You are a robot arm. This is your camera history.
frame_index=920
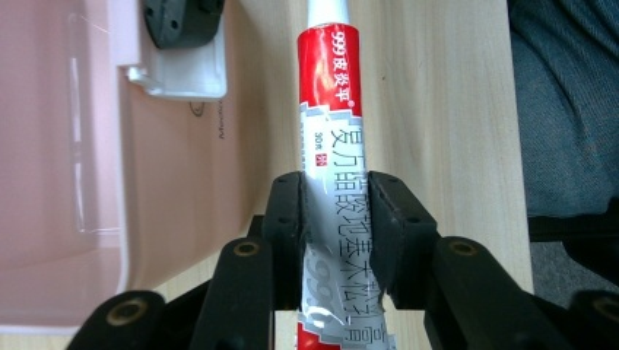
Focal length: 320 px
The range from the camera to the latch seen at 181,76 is 12.6 cm.
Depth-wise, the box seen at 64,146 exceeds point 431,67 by 3.9 cm.
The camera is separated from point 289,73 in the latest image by 23.1 cm.
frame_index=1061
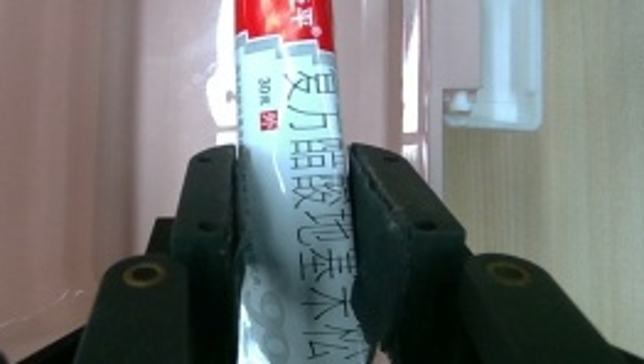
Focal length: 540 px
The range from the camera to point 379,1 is 25.0 cm.
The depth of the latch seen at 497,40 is 14.3 cm.
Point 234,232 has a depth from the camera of 7.8 cm.
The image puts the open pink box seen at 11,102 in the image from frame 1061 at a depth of 20.1 cm.
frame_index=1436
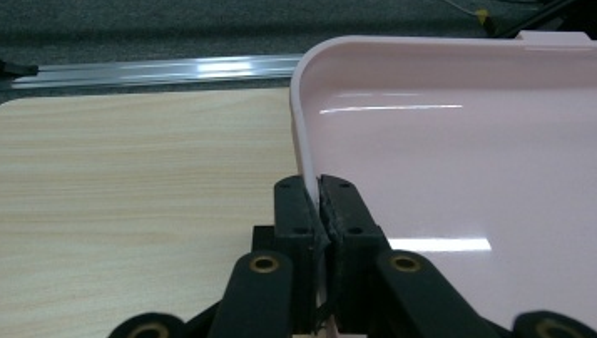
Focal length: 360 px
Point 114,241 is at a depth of 21.0 cm.
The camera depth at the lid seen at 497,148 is 19.3 cm.
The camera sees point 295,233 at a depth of 8.0 cm.
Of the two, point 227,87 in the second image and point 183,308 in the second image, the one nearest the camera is point 183,308 in the second image.
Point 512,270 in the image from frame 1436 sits 17.2 cm from the camera.
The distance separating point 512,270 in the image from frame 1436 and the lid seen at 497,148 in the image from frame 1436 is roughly 6.2 cm.
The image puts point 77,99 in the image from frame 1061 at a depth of 24.8 cm.
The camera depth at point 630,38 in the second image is 24.2 cm.
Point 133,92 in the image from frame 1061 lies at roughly 25.9 cm from the camera.
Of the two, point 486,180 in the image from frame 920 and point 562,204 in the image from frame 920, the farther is point 562,204 in the image from frame 920.
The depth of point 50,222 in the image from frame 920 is 23.7 cm.
